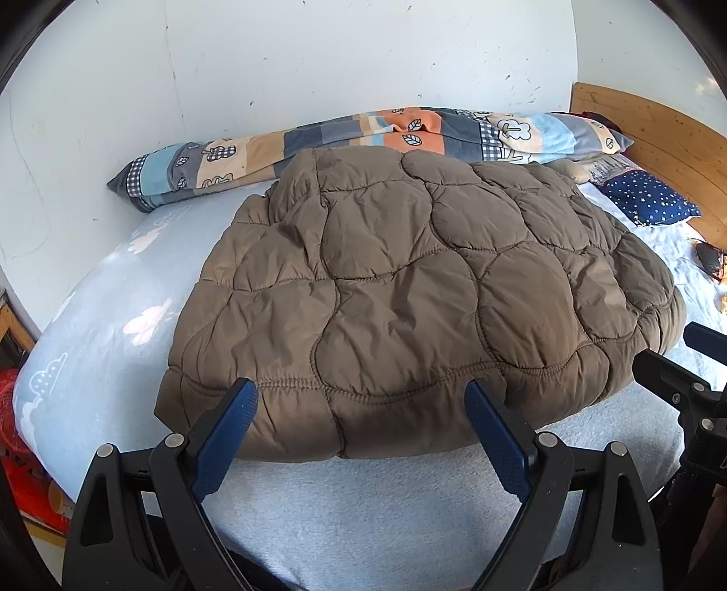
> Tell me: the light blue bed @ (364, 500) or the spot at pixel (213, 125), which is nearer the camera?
The light blue bed @ (364, 500).
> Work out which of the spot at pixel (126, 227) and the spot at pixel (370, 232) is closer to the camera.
The spot at pixel (370, 232).
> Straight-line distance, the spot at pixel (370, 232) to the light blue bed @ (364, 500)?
18.0 cm.
